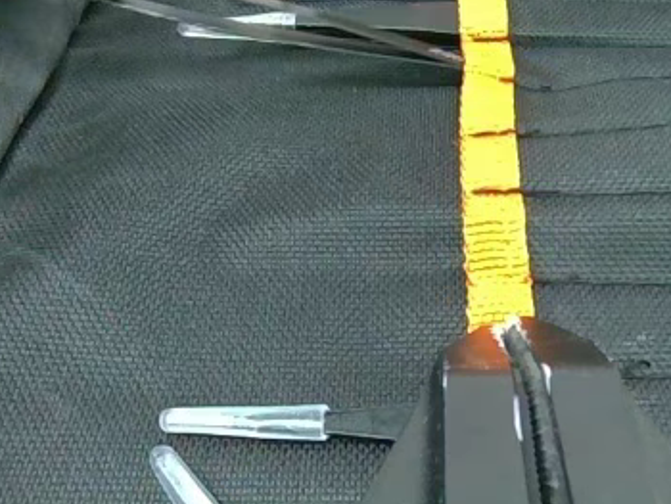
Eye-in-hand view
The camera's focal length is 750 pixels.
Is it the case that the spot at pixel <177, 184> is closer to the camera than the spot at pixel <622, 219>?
No
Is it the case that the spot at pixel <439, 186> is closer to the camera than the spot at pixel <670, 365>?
No
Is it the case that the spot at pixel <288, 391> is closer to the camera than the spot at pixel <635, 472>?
No
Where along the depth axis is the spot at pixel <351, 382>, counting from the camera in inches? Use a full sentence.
The depth at the spot at pixel <351, 382> is 4.2 inches.
